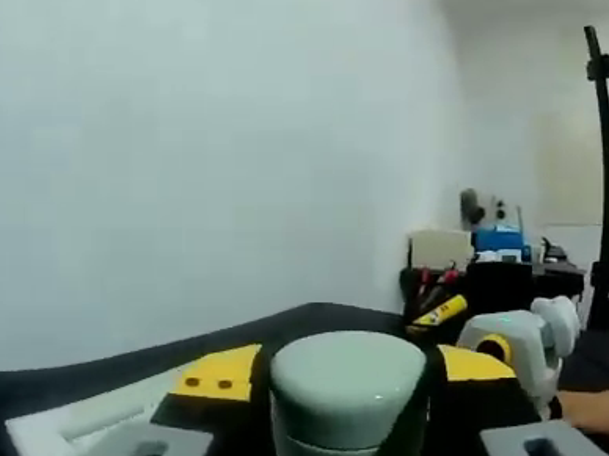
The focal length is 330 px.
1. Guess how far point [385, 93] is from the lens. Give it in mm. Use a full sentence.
Relative to the camera, point [385, 93] sits at a depth of 1048 mm.
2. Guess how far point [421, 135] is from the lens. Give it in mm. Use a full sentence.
Relative to the camera, point [421, 135] sits at a depth of 1321 mm.
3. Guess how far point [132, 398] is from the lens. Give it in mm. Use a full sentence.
Relative to the camera, point [132, 398] sits at a depth of 221 mm.
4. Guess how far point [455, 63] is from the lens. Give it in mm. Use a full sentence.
Relative to the camera, point [455, 63] sits at a depth of 1873 mm.
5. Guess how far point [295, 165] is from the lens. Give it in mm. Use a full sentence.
Relative to the camera, point [295, 165] sits at a depth of 721 mm.
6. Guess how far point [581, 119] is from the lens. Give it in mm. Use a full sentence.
Relative to the camera, point [581, 119] sits at a depth of 1544 mm.
